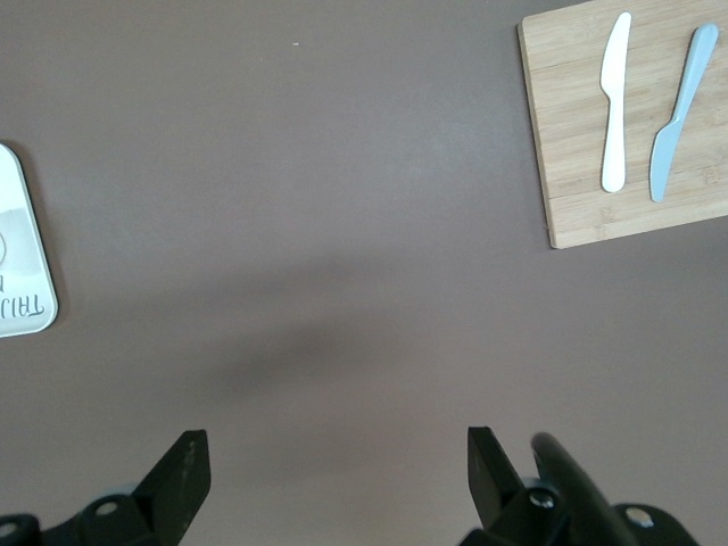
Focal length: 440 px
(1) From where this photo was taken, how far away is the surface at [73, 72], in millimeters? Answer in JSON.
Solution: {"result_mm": 467}
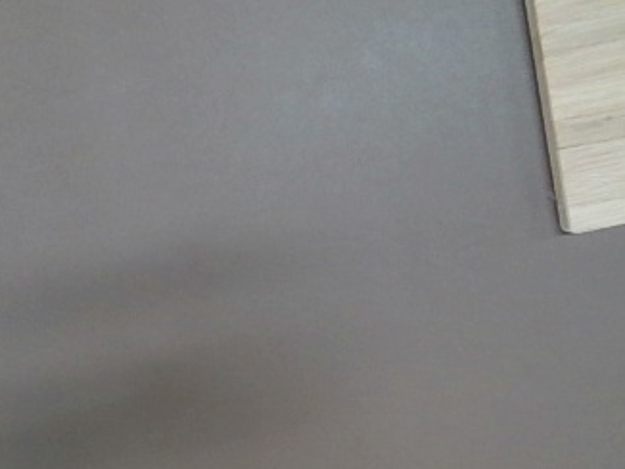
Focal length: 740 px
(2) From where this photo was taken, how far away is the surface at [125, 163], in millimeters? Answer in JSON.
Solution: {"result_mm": 480}
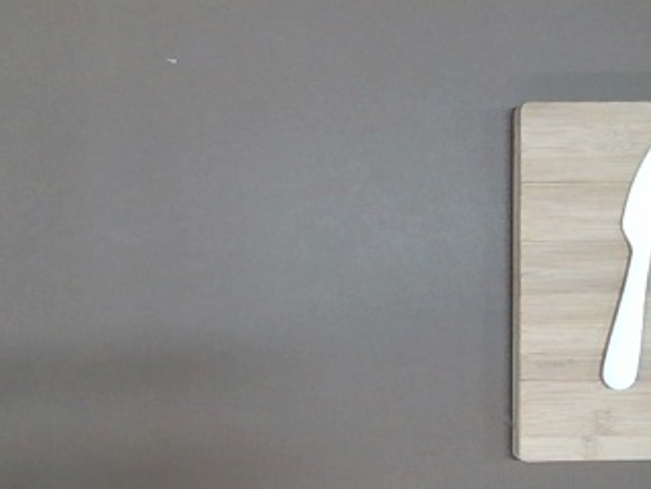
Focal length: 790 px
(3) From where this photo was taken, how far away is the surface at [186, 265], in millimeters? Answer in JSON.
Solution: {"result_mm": 522}
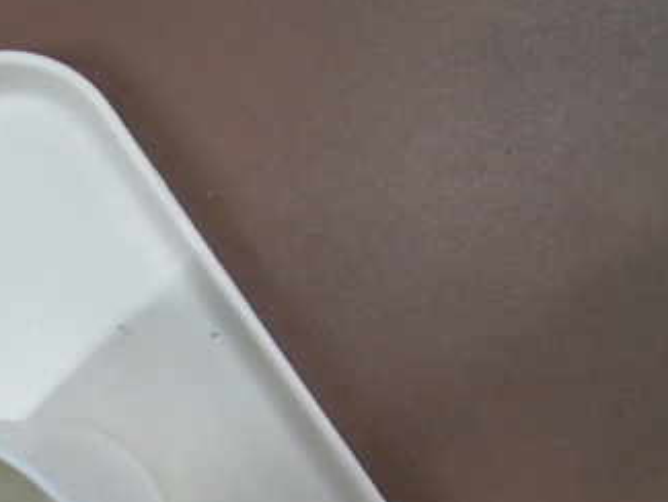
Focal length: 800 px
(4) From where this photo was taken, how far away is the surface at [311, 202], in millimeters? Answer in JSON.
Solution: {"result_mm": 207}
